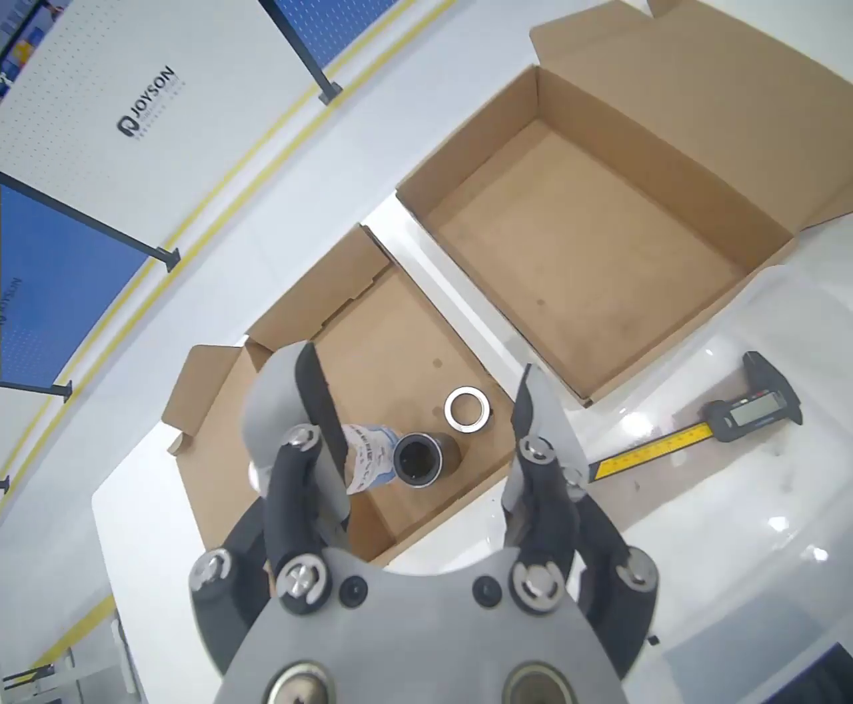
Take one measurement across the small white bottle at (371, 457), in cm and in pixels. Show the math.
Physical size ≈ 5.7 cm
Edges: (370, 425), (373, 486)
Size in pixels = sqrt((373 - 370)^2 + (486 - 425)^2) = 61 px
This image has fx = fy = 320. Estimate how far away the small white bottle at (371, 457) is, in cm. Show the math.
Depth = focal length * physical size / size in pixels = 320 * 5.7 / 61 = 29.9 cm
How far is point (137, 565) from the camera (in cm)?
51.0
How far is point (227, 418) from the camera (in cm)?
43.5
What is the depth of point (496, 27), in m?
1.467
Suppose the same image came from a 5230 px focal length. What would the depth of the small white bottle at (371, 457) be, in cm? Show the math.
Depth = focal length * physical size / size in pixels = 5230 * 5.7 / 61 = 488.7 cm
